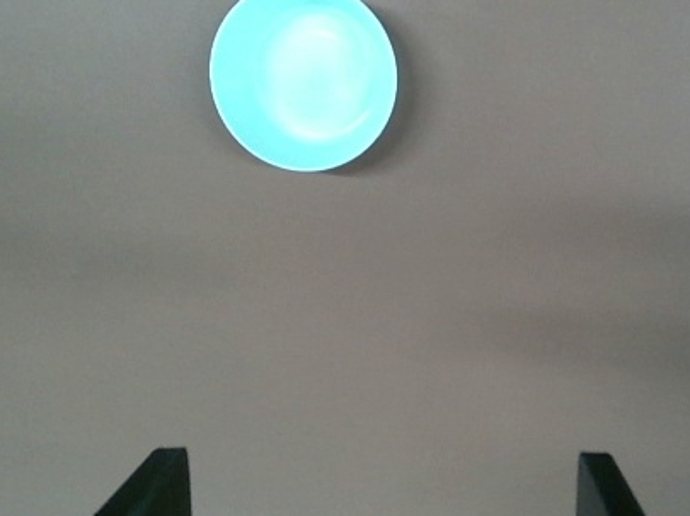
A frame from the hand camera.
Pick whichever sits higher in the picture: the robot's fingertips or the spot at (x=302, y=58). The spot at (x=302, y=58)
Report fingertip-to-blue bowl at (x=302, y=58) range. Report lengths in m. Roughly 0.347 m
